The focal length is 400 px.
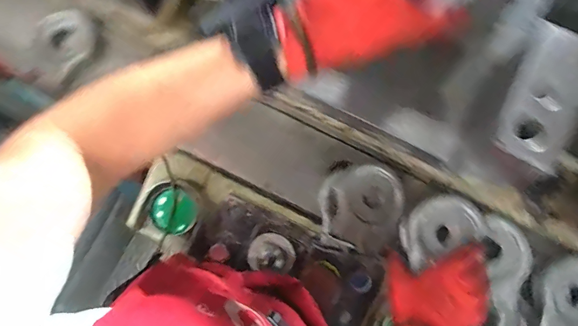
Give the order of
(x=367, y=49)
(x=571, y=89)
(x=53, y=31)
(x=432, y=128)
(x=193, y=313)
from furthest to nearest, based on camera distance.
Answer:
1. (x=53, y=31)
2. (x=432, y=128)
3. (x=571, y=89)
4. (x=367, y=49)
5. (x=193, y=313)

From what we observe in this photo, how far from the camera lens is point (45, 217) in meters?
0.251

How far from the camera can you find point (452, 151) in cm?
46.6

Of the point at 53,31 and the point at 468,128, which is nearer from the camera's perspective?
the point at 468,128

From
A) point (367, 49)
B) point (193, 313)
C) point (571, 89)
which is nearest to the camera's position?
point (193, 313)

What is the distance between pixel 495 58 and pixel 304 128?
10.89 inches

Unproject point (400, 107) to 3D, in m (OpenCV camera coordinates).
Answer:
(0.135, -0.067, 0.488)

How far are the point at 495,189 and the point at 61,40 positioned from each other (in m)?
0.656

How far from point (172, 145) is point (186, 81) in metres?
0.063

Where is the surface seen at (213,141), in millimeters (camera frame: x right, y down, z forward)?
(-115, -32, 616)

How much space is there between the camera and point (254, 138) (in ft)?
2.062

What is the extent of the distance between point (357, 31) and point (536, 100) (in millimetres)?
195

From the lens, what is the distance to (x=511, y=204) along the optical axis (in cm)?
53.4

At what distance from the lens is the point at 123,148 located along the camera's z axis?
1.019 feet

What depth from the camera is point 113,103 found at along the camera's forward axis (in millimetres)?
292

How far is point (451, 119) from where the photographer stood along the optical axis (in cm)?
46.7

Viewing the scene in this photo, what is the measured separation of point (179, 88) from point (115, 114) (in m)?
0.051

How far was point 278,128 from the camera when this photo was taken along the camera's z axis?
0.630 meters

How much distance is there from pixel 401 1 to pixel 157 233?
484mm

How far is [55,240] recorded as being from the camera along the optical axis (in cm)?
24.9

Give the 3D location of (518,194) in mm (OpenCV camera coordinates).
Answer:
(302, 41, 533)

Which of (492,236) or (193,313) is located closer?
(193,313)

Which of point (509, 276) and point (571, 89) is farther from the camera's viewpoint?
point (509, 276)
